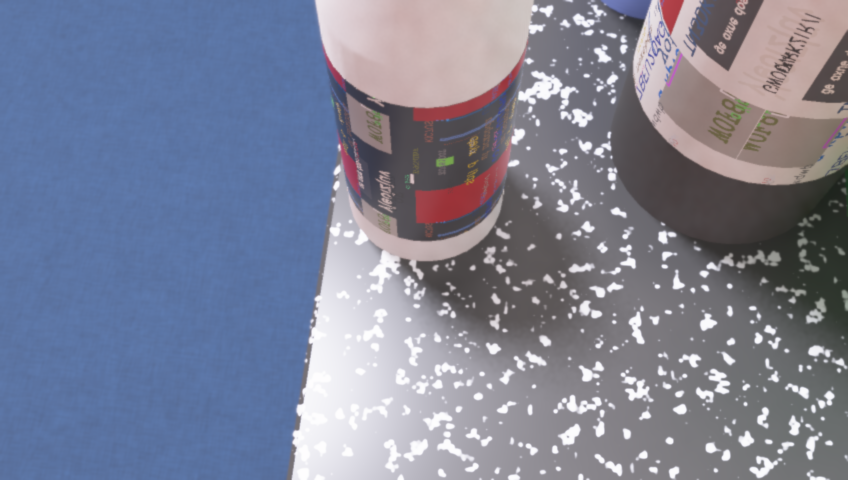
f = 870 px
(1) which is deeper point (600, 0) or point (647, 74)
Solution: Point (600, 0).
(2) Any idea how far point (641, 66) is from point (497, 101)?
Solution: About 6.6 cm.
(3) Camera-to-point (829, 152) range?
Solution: About 24.2 cm.
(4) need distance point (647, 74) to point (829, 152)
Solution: About 5.5 cm.
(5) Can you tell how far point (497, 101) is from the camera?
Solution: About 22.0 cm.
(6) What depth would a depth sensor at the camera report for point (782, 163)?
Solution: About 24.5 cm.
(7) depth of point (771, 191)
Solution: About 26.0 cm.
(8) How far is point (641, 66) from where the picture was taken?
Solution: About 26.3 cm.
